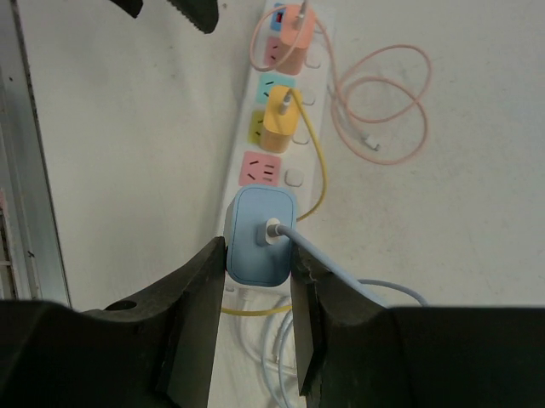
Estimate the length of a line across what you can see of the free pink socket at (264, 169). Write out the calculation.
Physical span ≈ 3.4 cm
Edge pixels: (241, 167), (279, 171)
Span in the image = √((279 - 241)² + (171 - 167)²) = 38 px
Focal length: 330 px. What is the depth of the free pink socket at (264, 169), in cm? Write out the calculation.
Distance from the camera = focal length × physical span / span in the image = 330 × 3.4 / 38 = 29.5 cm
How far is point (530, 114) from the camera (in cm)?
38.5
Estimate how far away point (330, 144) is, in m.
0.35
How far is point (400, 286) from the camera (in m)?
0.32
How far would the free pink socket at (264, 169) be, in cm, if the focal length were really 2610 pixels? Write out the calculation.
Distance from the camera = focal length × physical span / span in the image = 2610 × 3.4 / 38 = 233.5 cm
